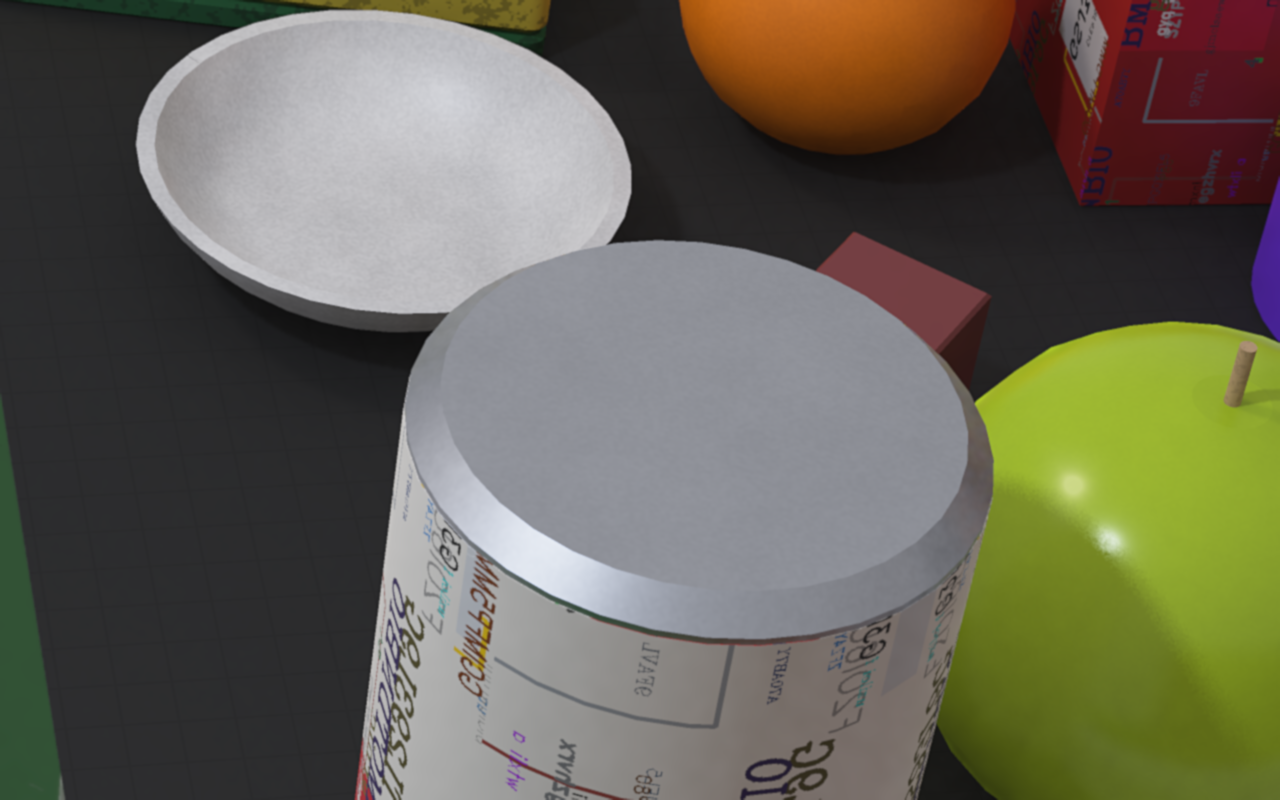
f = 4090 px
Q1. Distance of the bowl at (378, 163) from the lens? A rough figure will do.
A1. Roughly 71cm from the viewpoint.

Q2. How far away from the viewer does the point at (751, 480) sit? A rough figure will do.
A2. About 50cm.

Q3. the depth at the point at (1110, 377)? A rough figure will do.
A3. Depth: 58cm.

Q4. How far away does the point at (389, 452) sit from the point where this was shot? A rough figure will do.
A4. 66cm.

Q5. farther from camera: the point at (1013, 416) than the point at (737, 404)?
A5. yep

